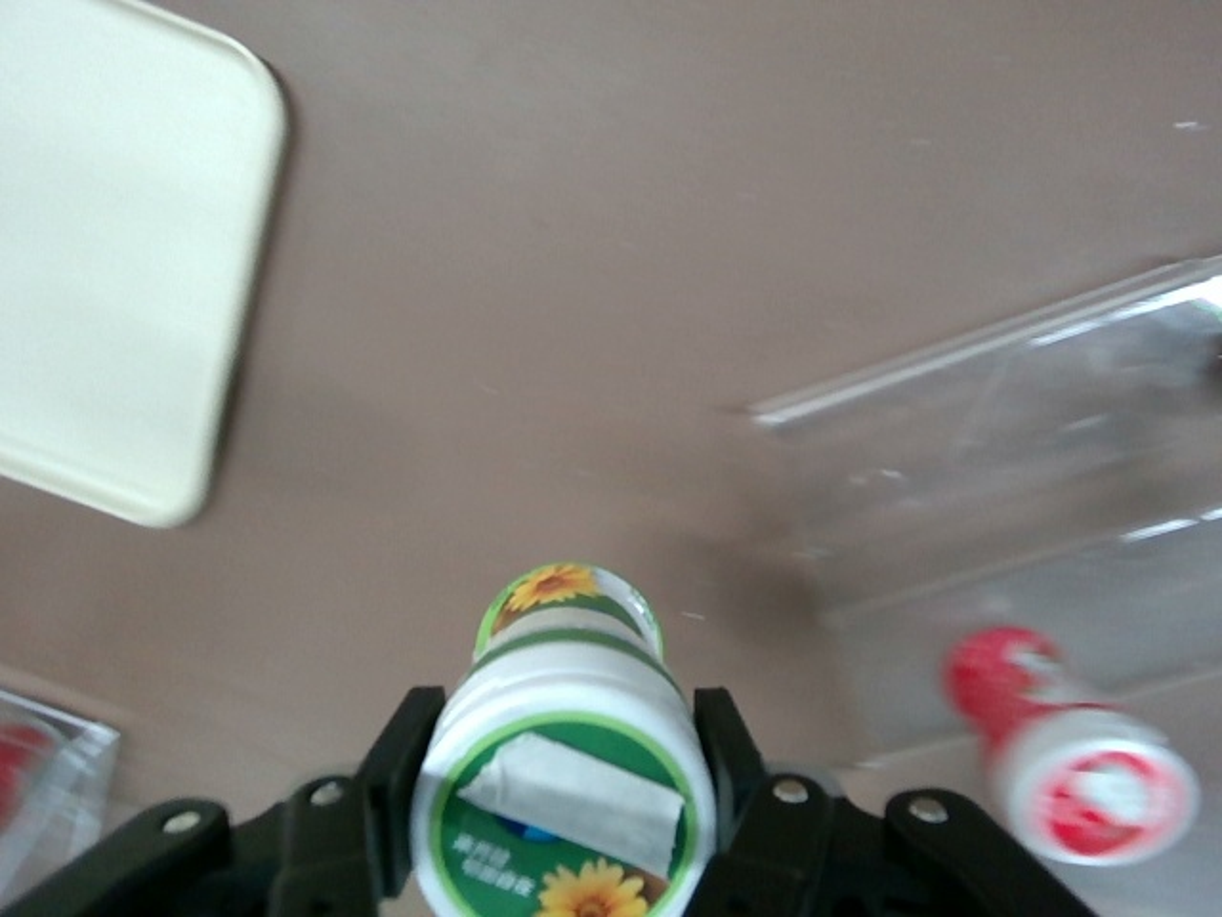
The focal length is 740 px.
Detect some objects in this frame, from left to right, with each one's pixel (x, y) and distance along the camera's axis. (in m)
clear plastic container: [56, 765], 0.458 m
white tray: [140, 144], 0.373 m
clear plastic container: [1054, 472], 0.395 m
red white bottle: [1074, 776], 0.250 m

